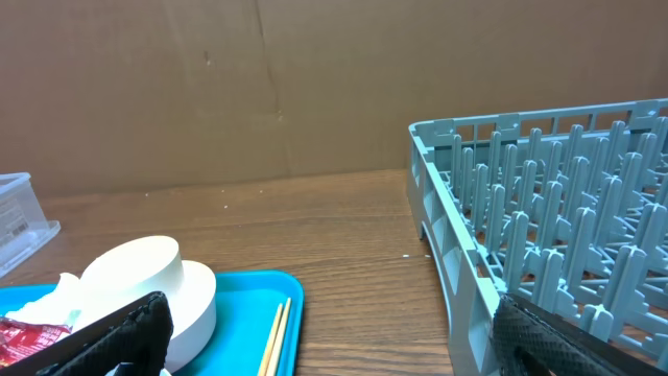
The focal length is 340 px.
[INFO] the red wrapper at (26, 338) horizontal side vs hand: Left
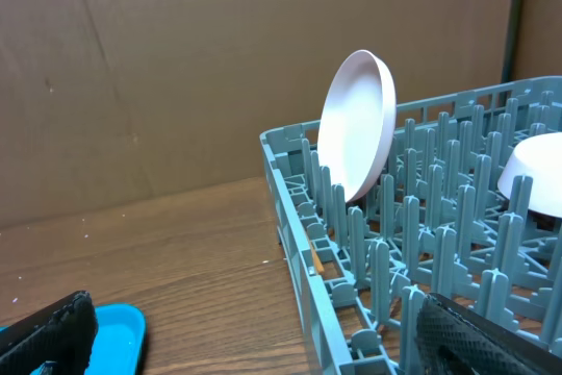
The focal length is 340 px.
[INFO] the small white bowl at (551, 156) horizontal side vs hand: Right
